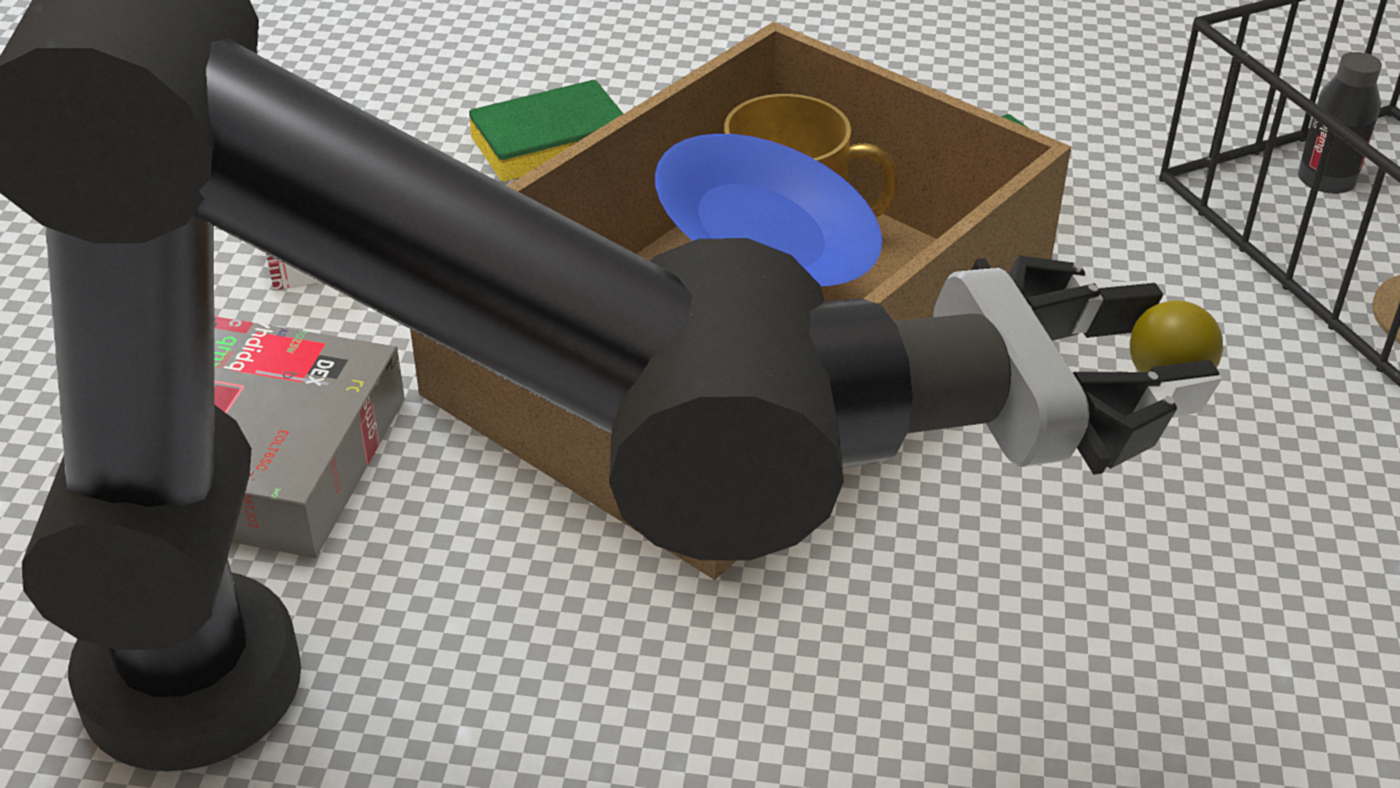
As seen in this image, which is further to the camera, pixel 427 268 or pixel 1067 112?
pixel 1067 112

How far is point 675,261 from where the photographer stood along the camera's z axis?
73.3 centimetres

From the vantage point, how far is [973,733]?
0.964m

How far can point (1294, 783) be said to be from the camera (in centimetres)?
94.0

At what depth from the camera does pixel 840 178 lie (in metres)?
1.198

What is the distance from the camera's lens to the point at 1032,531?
108.0 centimetres

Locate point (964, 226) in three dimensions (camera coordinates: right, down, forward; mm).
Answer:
(170, -108, 1116)

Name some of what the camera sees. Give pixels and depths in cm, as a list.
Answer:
- ball (1175, 336): 79.9 cm
- sponge (539, 126): 137.1 cm

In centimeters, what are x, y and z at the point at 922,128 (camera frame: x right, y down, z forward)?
(16.1, -19.2, 125.4)

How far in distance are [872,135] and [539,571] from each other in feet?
1.457

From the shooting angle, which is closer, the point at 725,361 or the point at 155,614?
the point at 725,361

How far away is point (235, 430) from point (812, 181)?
459 millimetres

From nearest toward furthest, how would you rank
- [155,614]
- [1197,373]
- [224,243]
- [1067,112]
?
[1197,373]
[155,614]
[224,243]
[1067,112]

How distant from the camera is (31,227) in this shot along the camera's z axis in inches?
51.62

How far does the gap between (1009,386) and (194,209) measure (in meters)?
0.352

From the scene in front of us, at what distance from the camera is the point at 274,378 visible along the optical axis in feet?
3.645

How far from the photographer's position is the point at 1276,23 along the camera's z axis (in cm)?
155.0

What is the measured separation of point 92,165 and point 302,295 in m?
0.565
